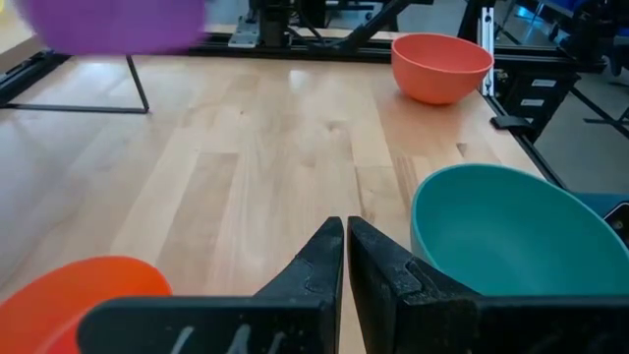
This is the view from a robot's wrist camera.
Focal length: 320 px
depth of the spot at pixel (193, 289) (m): 0.26
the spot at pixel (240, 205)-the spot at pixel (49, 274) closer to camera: spot at pixel (49, 274)
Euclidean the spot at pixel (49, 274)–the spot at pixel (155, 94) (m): 0.33
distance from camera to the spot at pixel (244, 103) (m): 0.48
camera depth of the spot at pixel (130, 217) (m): 0.31
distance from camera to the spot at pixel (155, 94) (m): 0.49
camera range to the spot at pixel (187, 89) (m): 0.50
